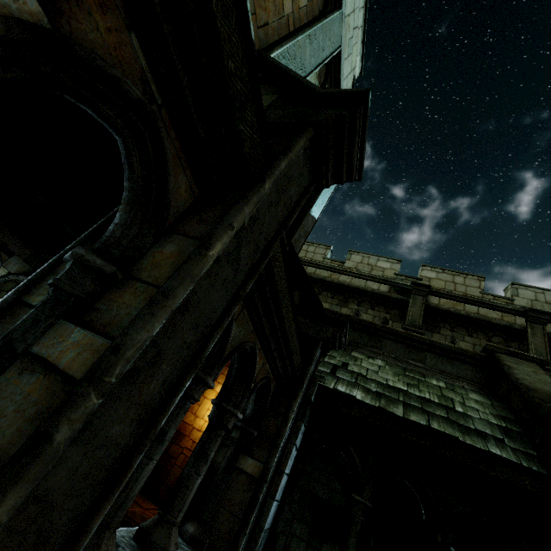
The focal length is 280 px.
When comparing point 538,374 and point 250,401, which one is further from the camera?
point 538,374

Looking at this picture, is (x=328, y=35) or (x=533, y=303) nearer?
(x=328, y=35)

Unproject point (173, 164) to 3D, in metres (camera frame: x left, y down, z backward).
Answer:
(0.54, -0.59, -1.45)

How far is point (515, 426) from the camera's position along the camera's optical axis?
13.7ft

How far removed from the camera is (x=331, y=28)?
5.14 metres

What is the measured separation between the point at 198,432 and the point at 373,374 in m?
6.07

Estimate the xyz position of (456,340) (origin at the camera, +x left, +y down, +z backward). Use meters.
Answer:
(-6.10, 2.19, -9.27)

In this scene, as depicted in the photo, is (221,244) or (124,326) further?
(221,244)

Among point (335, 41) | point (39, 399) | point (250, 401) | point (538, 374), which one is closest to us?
point (39, 399)

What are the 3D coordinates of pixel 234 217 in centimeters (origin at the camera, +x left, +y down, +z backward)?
(21, -30, -140)

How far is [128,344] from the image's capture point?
986 mm

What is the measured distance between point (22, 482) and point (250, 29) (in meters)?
1.87

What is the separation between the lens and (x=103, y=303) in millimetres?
1192

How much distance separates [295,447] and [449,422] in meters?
2.30

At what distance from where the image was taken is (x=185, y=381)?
1.33 metres

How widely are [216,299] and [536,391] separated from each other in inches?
207

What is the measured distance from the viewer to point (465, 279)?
1052cm

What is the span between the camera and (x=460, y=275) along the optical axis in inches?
420

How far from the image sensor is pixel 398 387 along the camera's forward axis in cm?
471

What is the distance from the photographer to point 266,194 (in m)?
1.68

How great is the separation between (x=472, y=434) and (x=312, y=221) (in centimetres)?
504

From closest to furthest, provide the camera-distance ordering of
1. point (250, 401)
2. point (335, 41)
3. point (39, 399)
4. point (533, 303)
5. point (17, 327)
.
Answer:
point (39, 399) < point (17, 327) < point (250, 401) < point (335, 41) < point (533, 303)

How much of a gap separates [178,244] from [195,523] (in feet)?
11.2
